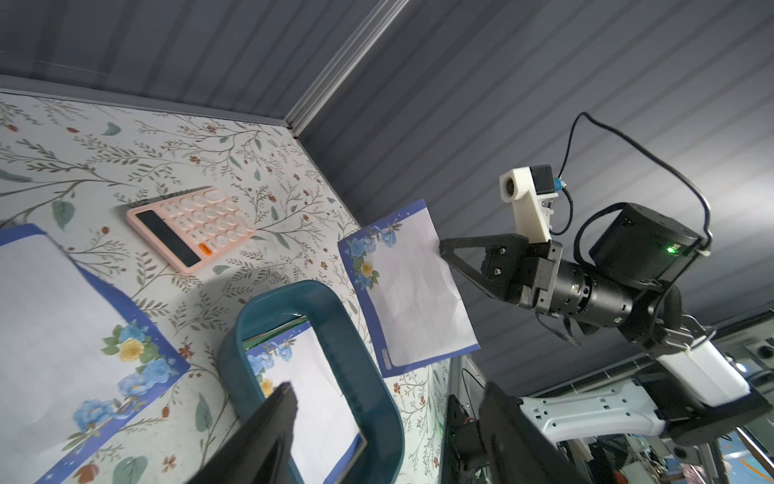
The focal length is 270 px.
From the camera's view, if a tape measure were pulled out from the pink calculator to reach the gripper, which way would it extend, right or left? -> right
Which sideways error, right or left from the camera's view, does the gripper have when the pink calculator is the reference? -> right
